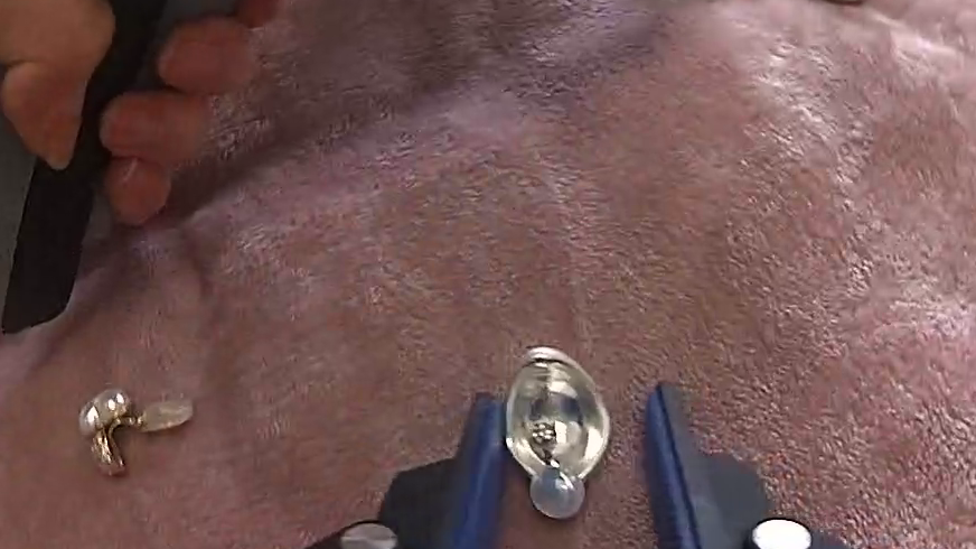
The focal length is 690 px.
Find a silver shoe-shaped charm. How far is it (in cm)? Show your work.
Pixel: (555, 416)
Edge pixels: (529, 484), (580, 367)
Apparent size = sqrt((580 - 529)^2 + (484 - 367)^2) = 128 px
Physical size: about 2.3 cm
Distance = focal length * physical size / apparent size = 690 * 2.3 / 128 = 12.4 cm
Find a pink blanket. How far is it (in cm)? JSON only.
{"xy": [947, 249], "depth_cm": 12.9}
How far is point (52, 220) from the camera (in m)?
0.107
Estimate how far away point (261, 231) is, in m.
0.145
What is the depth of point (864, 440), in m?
0.111
